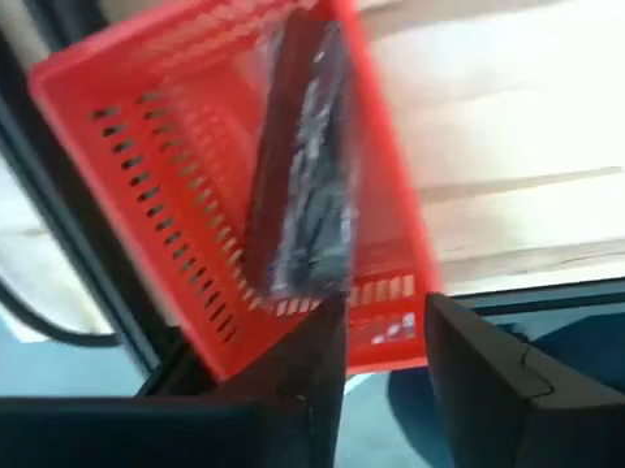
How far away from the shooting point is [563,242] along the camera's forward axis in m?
0.192

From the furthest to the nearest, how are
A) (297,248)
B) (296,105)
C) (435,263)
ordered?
(435,263)
(297,248)
(296,105)

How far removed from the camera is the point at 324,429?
68 mm

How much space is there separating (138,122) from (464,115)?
0.139 meters

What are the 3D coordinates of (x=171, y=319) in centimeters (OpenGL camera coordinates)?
(-8.8, -5.4, -27.4)

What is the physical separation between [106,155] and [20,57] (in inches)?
3.05

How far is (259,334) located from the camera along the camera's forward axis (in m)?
0.220

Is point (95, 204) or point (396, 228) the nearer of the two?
point (396, 228)

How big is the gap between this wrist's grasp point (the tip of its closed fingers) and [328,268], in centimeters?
7.8

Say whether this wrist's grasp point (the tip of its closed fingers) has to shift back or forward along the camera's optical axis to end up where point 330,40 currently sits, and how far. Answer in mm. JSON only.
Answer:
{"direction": "forward", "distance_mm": 25}

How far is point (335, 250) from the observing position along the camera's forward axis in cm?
17.7

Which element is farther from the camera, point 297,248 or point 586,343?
point 586,343

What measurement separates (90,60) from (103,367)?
0.234 metres

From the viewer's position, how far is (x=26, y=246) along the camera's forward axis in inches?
10.86

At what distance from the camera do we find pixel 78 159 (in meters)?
0.164

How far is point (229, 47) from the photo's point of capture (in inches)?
6.88

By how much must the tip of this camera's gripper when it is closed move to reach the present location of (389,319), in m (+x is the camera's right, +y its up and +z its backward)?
(0.014, -0.018, -0.079)

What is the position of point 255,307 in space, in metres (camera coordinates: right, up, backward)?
(-0.030, -0.039, -0.228)

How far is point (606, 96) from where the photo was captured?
157 mm

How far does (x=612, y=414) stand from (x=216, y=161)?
0.197 m

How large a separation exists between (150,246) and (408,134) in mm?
122

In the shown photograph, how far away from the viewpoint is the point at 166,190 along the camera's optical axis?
0.194 metres

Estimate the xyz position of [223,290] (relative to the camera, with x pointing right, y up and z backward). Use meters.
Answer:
(-0.044, -0.028, -0.216)

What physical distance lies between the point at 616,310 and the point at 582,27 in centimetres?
14.0

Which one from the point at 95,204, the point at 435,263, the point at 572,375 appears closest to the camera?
the point at 572,375

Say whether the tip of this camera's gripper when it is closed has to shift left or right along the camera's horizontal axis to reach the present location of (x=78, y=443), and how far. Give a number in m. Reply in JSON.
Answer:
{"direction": "left", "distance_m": 0.040}
